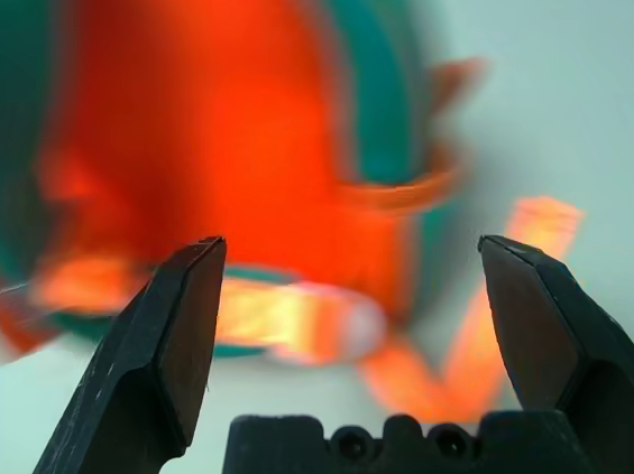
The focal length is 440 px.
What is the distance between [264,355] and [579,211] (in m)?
0.209

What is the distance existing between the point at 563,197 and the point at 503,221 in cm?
4.3

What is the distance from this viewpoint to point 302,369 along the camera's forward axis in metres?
0.248

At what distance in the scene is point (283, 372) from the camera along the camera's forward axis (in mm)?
248

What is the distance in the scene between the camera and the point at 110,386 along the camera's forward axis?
0.069 meters

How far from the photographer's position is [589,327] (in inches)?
3.19

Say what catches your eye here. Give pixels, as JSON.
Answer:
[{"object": "orange strap", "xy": [476, 349]}]

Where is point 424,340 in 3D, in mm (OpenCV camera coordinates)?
(59, 56, 243)

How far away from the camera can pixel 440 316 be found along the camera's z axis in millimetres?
248

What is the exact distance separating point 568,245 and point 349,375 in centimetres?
14.9

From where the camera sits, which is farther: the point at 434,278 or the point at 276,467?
the point at 434,278

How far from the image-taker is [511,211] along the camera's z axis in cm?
27.3

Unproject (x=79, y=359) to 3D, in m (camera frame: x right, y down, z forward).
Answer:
(-0.146, 0.075, 0.271)

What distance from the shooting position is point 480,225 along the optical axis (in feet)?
0.891

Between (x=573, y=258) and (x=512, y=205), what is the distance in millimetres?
47

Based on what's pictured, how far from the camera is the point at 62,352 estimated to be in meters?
0.275
